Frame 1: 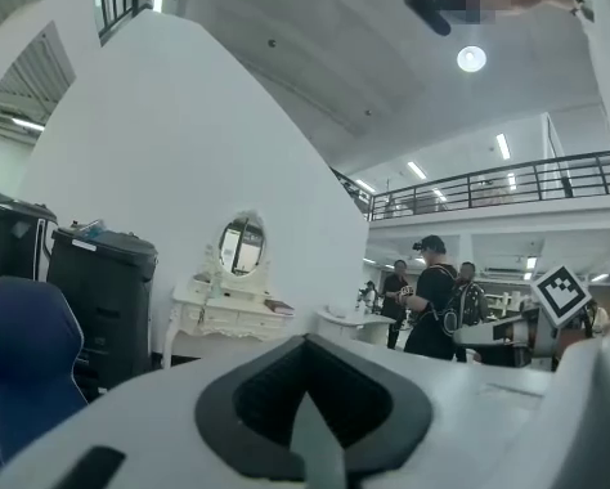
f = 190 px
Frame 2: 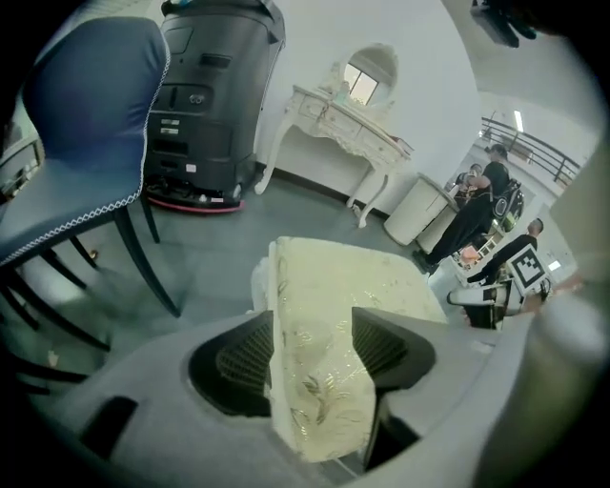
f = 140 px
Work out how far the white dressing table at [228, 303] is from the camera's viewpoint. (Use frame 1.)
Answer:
Its depth is about 1.42 m.
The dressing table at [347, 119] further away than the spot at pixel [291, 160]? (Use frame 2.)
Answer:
Nope.
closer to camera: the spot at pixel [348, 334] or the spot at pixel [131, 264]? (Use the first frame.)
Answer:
That would be the spot at pixel [131, 264].
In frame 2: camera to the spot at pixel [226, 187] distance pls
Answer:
Approximately 0.65 m.
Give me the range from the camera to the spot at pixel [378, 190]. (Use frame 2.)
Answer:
The spot at pixel [378, 190] sits about 1.57 m away.
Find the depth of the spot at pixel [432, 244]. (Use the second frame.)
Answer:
Estimated at 1.71 m.
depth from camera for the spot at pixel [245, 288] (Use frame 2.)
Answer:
I'd estimate 0.53 m.
